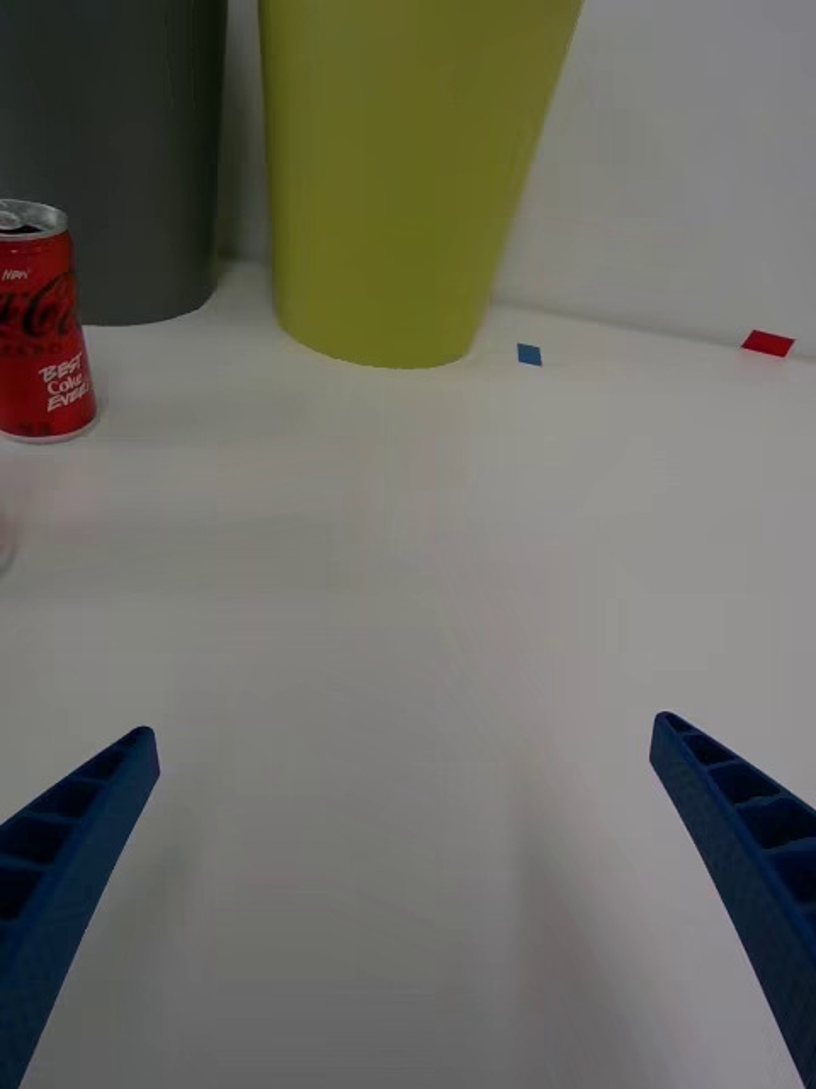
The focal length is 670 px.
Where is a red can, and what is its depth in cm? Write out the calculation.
Location: (41, 322)
Endpoints: (48, 206), (48, 438)
Span in pixels = 438 - 206 = 232 px
Physical span ≈ 10.9 cm
Depth = focal length * physical span / span in pixels = 670 * 10.9 / 232 = 31.5 cm
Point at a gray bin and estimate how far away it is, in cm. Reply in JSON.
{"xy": [109, 153], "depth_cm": 38.3}
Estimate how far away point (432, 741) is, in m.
0.25
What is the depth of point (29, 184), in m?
0.38
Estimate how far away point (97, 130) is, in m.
0.37
